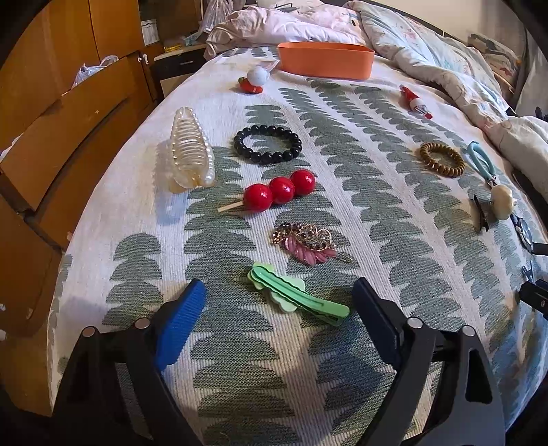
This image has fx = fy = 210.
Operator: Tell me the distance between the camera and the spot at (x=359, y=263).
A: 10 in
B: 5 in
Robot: B
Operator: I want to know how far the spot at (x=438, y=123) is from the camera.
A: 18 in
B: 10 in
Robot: B
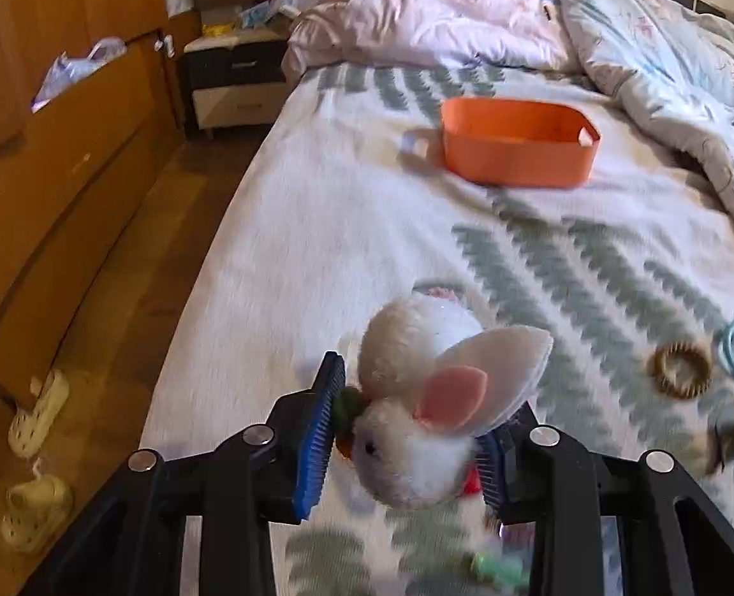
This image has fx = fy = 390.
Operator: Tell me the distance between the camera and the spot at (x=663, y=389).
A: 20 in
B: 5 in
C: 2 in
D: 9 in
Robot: D
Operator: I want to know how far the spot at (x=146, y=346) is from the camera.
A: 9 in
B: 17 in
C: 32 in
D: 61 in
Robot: C
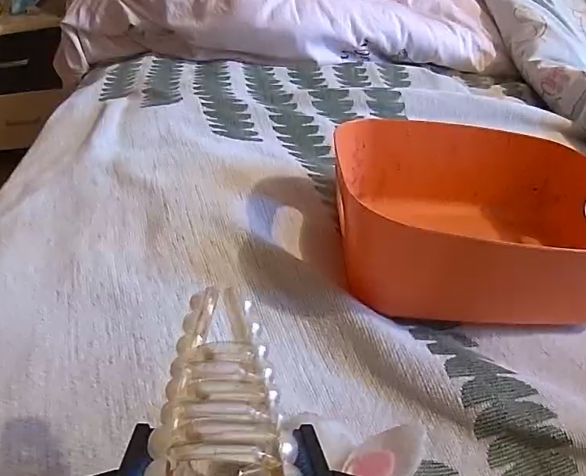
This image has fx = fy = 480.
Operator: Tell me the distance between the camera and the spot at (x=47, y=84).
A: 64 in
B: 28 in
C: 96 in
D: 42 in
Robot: D
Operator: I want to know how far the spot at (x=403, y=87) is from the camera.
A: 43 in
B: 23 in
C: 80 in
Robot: B
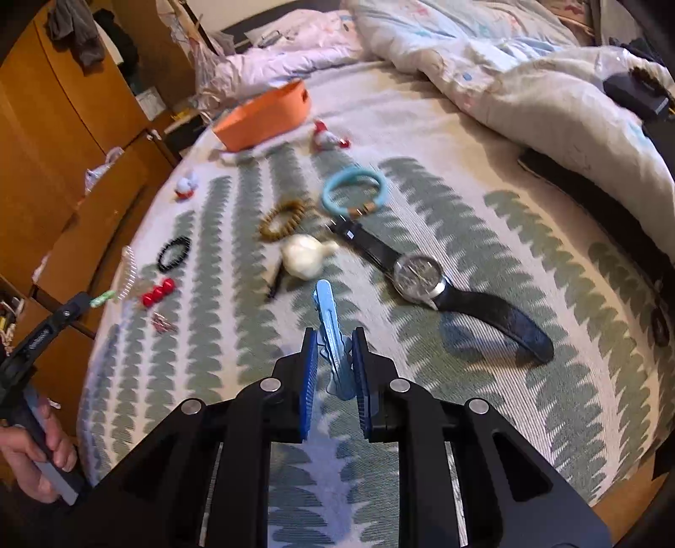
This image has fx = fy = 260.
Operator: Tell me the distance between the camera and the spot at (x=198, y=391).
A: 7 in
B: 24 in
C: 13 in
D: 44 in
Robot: A
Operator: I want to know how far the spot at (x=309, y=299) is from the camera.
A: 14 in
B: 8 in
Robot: B
